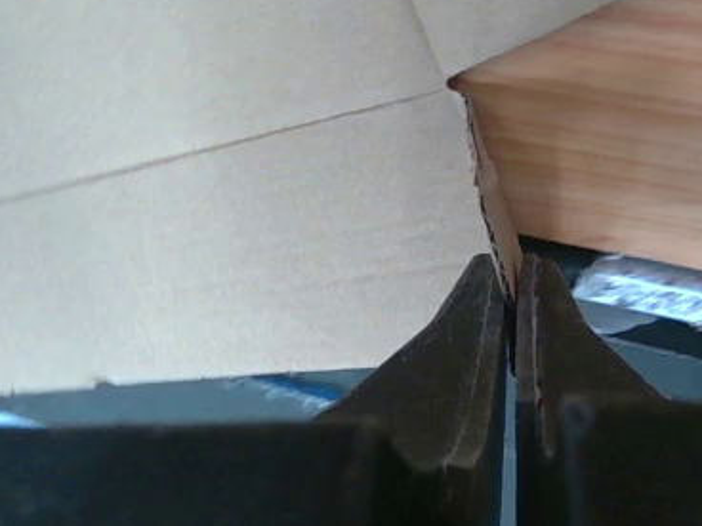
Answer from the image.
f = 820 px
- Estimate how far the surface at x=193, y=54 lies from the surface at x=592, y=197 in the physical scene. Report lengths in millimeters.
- 91mm.
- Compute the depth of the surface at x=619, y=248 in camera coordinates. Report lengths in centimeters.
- 16.4cm.
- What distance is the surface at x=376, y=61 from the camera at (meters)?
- 0.162m.
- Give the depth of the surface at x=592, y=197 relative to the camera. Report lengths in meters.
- 0.159m.
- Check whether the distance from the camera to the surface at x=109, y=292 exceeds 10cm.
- Yes.
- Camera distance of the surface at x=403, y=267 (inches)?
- 7.4in.
